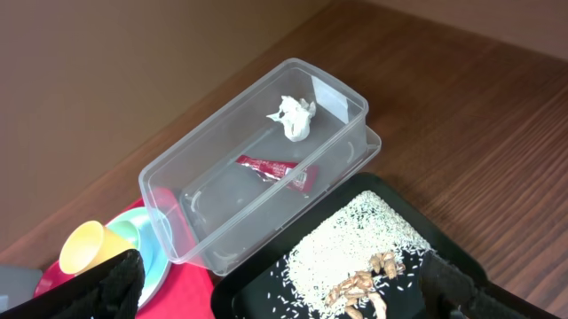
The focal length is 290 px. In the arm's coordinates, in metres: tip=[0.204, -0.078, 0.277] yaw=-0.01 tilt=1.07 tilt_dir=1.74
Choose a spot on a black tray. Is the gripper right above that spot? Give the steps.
Black tray: at (257, 297)
Where the gripper would land: below the image
Error right in the image: about -0.130 m
Error up in the image: about 0.041 m
Image right, in the arm's axes = (cos(yaw), sin(yaw)) = (cos(-0.01), sin(-0.01)) = (1.000, -0.010)
Image up, in the arm's axes = (-sin(yaw), cos(yaw)) = (0.010, 1.000)
Move = error right * image right + error up * image up = -0.130 * (1.000, -0.010) + 0.041 * (0.010, 1.000) = (-0.130, 0.042) m
New position = tip + move = (0.204, -0.078) + (-0.130, 0.042) = (0.074, -0.036) m
Distance to move = sqrt((-0.130)^2 + 0.042^2) = 0.137 m
Lined up (within 0.02 m)? 0.137 >= 0.02, so no
